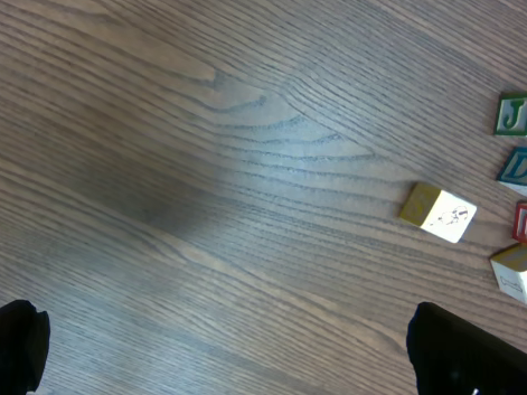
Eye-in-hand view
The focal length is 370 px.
In camera coordinates, the animal cube @ (435, 210) has a depth of 25 centimeters.
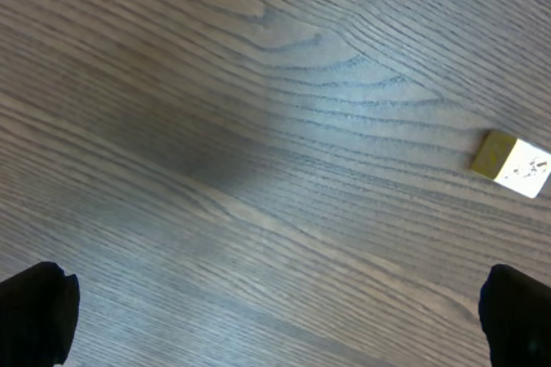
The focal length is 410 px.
In camera coordinates, the animal cube @ (511, 162) has a depth of 25 centimeters.
